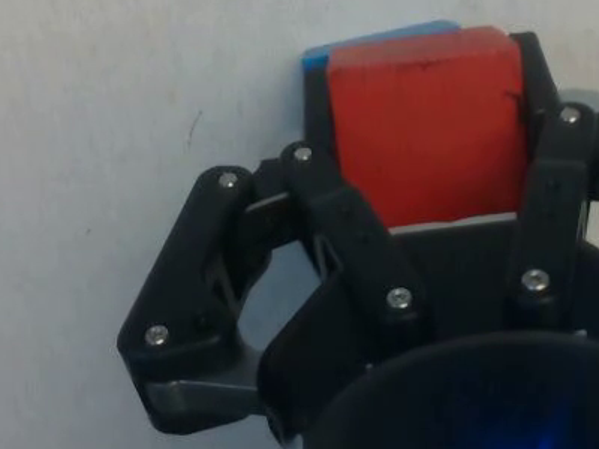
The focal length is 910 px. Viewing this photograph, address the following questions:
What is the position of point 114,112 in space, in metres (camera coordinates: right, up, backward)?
(-0.066, 0.040, -0.327)

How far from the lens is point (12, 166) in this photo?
0.334 m

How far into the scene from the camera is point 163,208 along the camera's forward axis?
336 millimetres

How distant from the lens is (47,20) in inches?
12.57

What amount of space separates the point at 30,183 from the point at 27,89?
0.113ft

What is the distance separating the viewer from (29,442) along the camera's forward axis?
0.363 m

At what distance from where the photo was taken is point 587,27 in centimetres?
31.4

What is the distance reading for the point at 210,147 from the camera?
330 millimetres

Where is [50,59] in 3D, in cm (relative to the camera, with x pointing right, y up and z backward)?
(-8.8, 5.8, -32.3)

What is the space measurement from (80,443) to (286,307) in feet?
0.327

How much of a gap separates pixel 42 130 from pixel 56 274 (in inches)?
2.15

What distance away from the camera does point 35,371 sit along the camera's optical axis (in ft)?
1.166

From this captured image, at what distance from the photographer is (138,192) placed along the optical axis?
0.335 metres

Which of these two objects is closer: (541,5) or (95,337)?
(541,5)

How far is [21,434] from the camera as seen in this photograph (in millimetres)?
363

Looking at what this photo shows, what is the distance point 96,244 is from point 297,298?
0.255 ft

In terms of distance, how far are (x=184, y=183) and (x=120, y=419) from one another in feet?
0.327

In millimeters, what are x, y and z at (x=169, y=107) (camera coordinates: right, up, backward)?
(-46, 42, -326)

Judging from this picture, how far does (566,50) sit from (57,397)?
23.0cm

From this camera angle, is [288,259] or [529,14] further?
[288,259]
